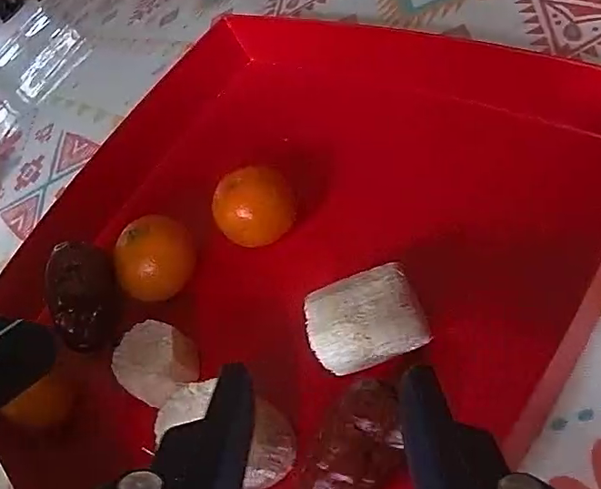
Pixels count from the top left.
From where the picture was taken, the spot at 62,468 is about 20.7 centimetres away.
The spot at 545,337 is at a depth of 15.7 centimetres.
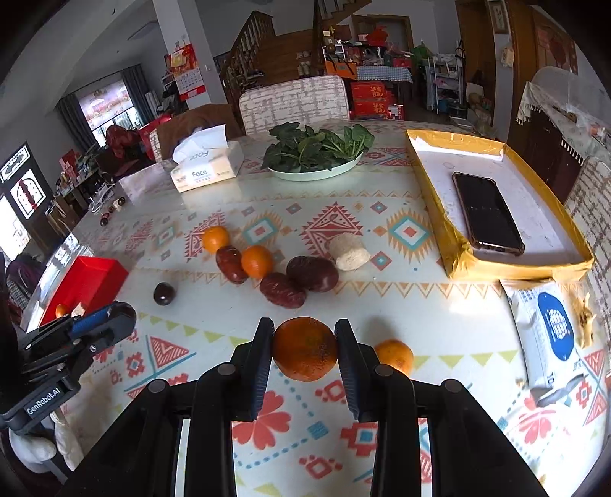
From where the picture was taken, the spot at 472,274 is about 17.2 centimetres away.
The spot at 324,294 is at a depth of 21.8 centimetres.
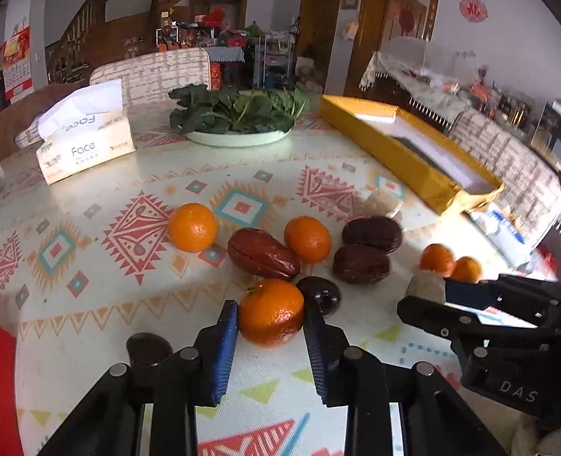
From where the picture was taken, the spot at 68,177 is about 22.7 centimetres away.
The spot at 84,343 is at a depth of 10.4 centimetres.
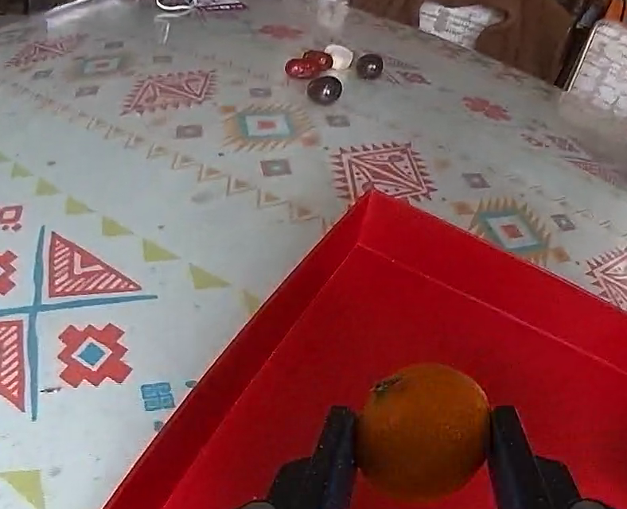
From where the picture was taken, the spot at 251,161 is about 30.2 centimetres away.
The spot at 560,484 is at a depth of 7.6 centimetres.
